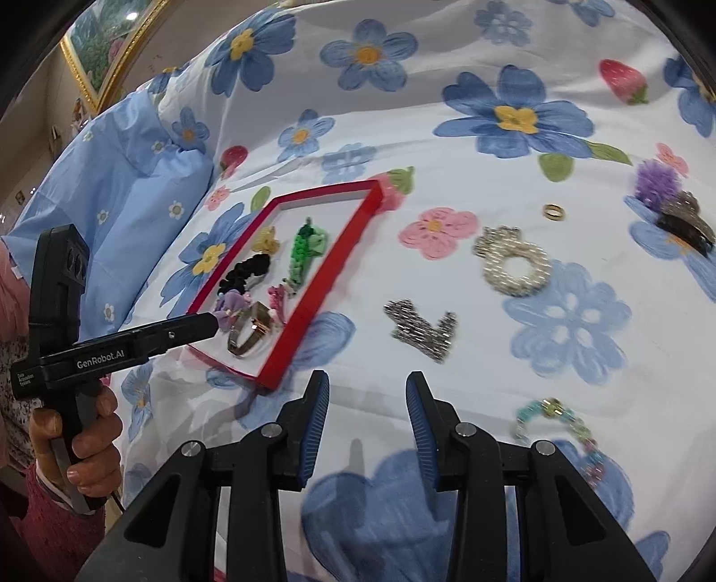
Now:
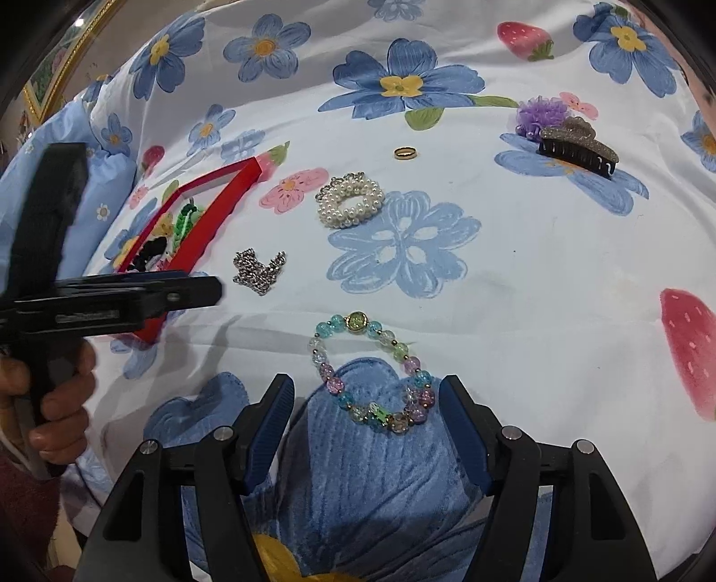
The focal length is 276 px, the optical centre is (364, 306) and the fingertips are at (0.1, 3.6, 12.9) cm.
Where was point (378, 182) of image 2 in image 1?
[542, 248]
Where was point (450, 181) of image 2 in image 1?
[603, 258]
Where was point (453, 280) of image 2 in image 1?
[616, 369]
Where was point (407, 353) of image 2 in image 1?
[589, 437]
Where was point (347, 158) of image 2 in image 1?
[494, 205]
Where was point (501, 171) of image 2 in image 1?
[638, 250]
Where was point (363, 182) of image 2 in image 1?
[527, 245]
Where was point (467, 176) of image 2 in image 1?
[613, 253]
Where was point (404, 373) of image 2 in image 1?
[584, 452]
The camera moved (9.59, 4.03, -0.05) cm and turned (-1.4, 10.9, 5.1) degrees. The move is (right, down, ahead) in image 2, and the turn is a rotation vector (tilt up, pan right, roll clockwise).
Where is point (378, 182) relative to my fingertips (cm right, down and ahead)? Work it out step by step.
Same point in image 1: (542, 248)
Lens distortion: too large to triangulate
Depth ≈ 23.4 cm
Right of the camera ≈ 1.3 cm
Down from the camera ≈ -11.4 cm
Offset = (right, down, depth) - fingertips = (1.3, -11.4, 23.4) - (0.1, 3.6, 12.9) = (1.2, -15.0, 10.5) cm
If I closed now, would that point be between the fingertips? no
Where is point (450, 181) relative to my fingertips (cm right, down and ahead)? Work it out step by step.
Same point in image 1: (603, 258)
Lens distortion: too large to triangulate
Depth ≈ 20.9 cm
Right of the camera ≈ 7.4 cm
Down from the camera ≈ -10.6 cm
Offset = (right, down, depth) - fingertips = (7.4, -10.6, 20.9) - (0.1, 3.6, 12.9) = (7.3, -14.2, 8.0) cm
If I closed now, would that point be between the fingertips? no
